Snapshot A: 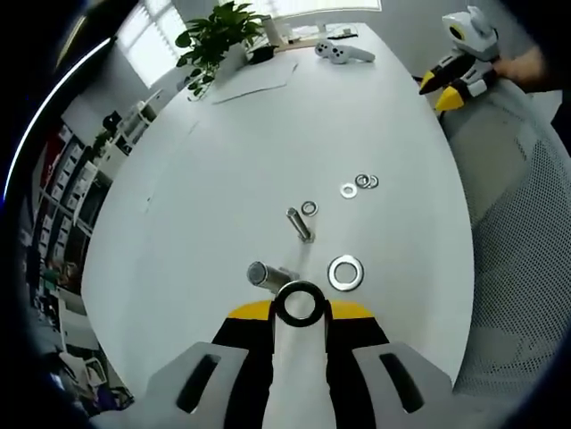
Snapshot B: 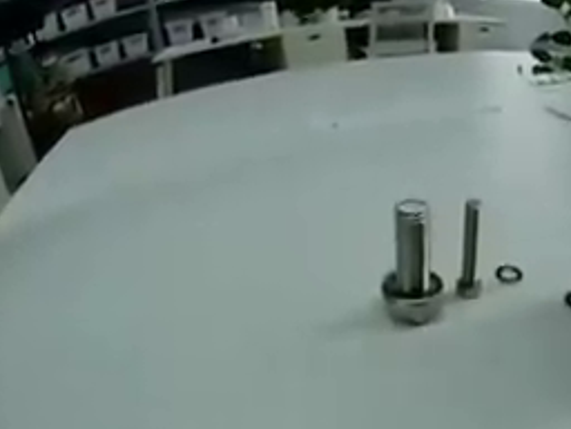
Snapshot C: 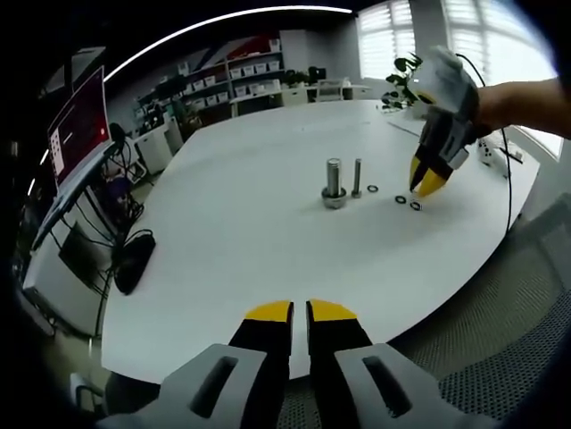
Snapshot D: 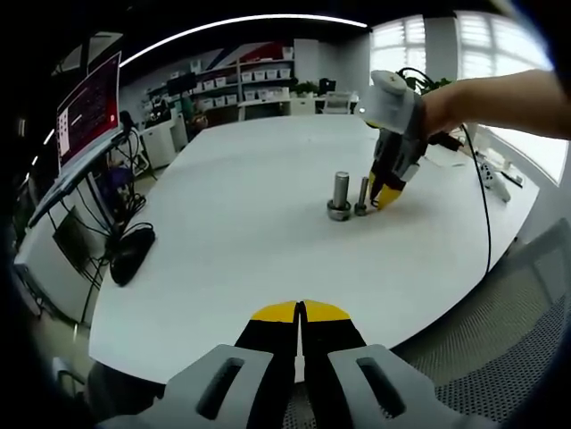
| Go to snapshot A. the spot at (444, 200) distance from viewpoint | 17.8 cm |
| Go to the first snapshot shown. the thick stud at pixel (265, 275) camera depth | 13.4 cm |
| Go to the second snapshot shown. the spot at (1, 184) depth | 322.2 cm |
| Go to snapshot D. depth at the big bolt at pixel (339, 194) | 25.6 cm |
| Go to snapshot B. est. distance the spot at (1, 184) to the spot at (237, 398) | 372.5 cm |
